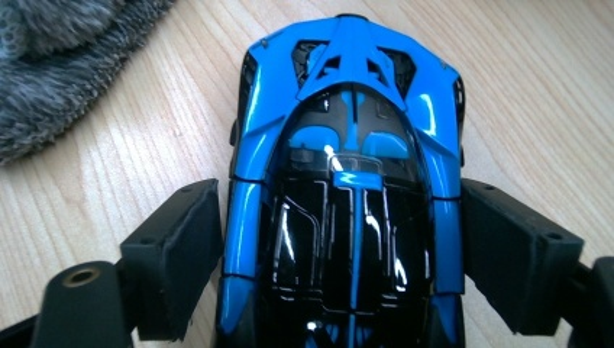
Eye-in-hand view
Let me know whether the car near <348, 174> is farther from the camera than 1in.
Yes.

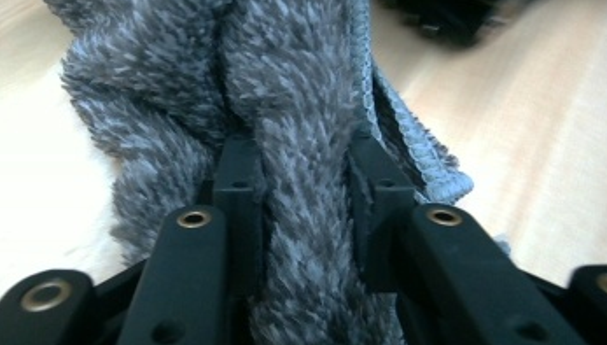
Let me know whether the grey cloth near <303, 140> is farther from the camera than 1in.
Yes.

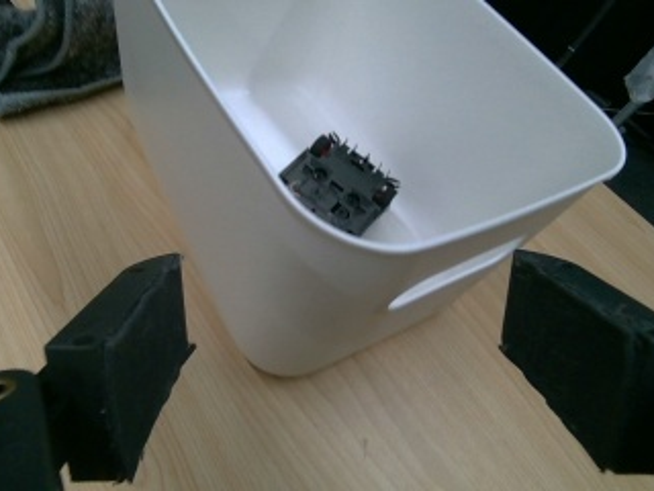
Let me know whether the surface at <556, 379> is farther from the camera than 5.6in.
No.

